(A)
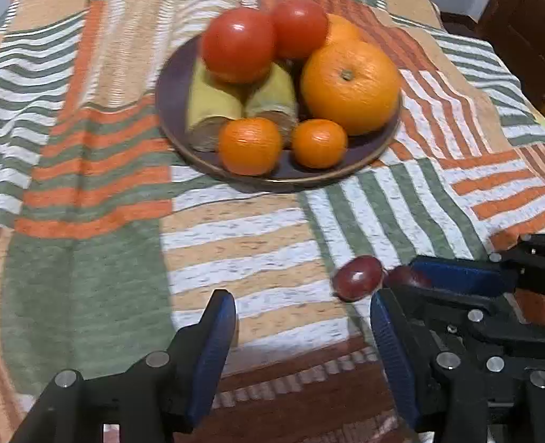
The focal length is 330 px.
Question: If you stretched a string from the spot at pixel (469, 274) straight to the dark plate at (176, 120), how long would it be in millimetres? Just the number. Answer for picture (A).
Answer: 203

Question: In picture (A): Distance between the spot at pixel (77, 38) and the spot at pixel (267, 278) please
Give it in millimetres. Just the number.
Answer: 327

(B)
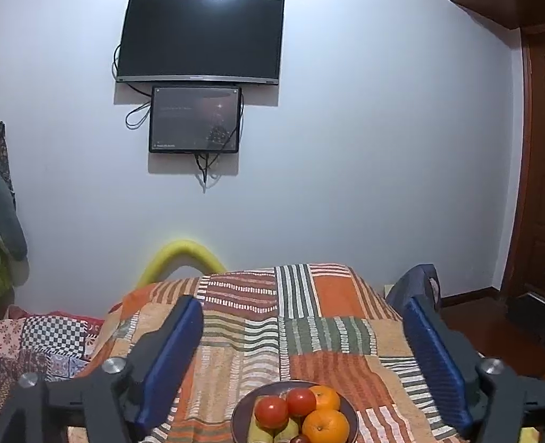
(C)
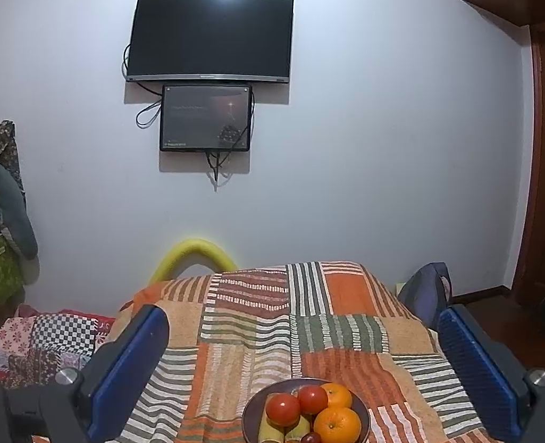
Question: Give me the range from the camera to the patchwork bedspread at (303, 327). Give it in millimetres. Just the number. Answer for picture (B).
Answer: 708

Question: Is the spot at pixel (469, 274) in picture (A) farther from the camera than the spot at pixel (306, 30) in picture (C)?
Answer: no

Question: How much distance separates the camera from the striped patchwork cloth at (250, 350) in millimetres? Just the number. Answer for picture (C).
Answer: 631

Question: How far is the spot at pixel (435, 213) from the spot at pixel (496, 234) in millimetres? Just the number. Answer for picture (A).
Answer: 48

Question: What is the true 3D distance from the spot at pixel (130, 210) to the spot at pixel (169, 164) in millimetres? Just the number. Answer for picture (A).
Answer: 41

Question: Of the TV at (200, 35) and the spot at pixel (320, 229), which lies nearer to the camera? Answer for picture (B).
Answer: TV at (200, 35)

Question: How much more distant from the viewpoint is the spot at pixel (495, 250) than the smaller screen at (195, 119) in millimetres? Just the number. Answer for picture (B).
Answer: 650

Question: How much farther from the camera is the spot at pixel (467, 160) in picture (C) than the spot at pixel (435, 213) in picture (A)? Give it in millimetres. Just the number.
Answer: 1485

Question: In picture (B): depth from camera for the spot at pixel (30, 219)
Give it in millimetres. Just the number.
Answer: 1308

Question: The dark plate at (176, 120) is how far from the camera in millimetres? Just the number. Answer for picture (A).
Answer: 211

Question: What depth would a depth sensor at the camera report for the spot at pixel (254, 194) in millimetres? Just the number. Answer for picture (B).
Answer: 1525

